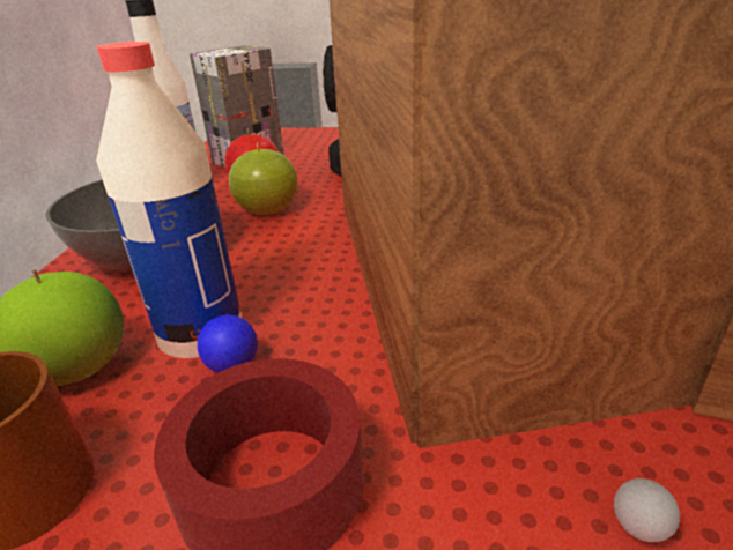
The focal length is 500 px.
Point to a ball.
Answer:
[227,342]

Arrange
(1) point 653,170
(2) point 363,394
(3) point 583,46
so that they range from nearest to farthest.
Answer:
(3) point 583,46
(1) point 653,170
(2) point 363,394

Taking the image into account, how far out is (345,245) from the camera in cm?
53.8

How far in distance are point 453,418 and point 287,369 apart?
0.10 metres

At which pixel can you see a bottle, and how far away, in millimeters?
(163, 202), 326 millimeters

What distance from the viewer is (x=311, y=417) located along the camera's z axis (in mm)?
309

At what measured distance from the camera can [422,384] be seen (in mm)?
282

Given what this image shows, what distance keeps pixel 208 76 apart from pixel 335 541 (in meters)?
0.63

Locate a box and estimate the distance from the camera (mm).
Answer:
[236,96], 710 mm

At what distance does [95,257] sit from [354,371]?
27.1 cm

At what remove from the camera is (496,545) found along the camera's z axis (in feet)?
0.84

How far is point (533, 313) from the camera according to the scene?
0.27m

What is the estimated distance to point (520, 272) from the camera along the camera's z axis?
252mm

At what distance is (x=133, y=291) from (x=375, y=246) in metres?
0.25

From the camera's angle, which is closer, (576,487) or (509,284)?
(509,284)

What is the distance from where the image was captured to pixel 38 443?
0.26 m

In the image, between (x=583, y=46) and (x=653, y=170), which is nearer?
(x=583, y=46)

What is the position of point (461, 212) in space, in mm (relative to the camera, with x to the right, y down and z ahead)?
(43, -29, 229)

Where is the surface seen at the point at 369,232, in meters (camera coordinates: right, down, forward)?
(0.002, -0.033, 0.395)

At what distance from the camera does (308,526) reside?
0.24 meters
